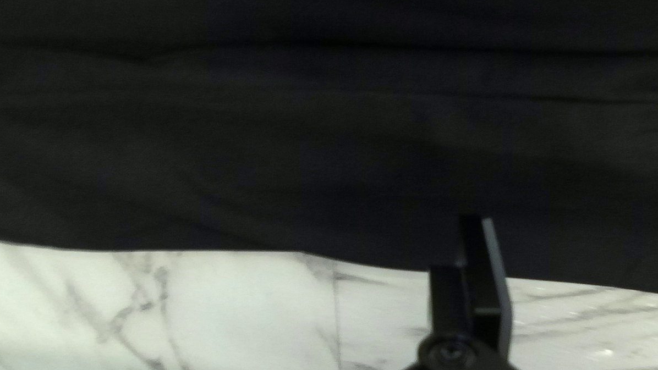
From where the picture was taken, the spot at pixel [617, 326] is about two hundred ninety-four millimetres away.
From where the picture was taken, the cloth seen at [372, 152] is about two hundred fifty millimetres away.
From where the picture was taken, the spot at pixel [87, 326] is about four hundred one millimetres away.
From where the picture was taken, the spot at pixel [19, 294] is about three hundred ninety-three millimetres away.
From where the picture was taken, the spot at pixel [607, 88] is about two hundred ten millimetres away.
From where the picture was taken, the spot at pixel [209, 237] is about three hundred five millimetres away.
